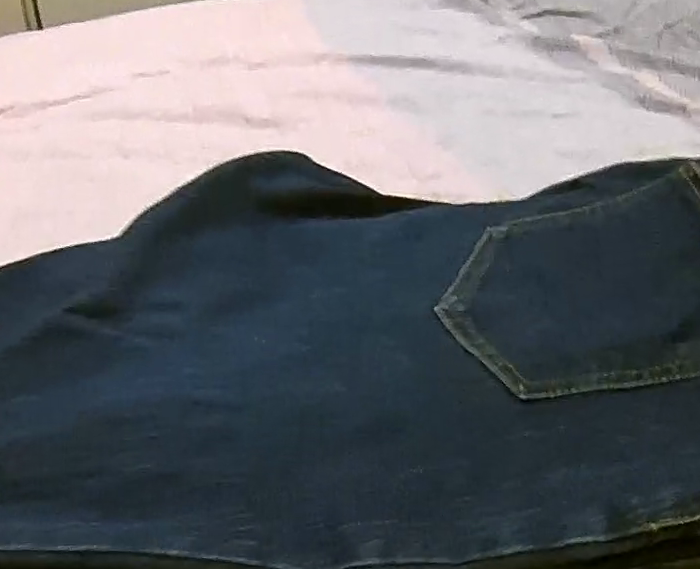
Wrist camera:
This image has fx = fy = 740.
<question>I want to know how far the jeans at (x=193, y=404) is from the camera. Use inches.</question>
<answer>10.7 in</answer>
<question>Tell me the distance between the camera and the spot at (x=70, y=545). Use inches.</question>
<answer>8.4 in</answer>
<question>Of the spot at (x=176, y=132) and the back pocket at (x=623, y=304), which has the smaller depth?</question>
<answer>the back pocket at (x=623, y=304)</answer>
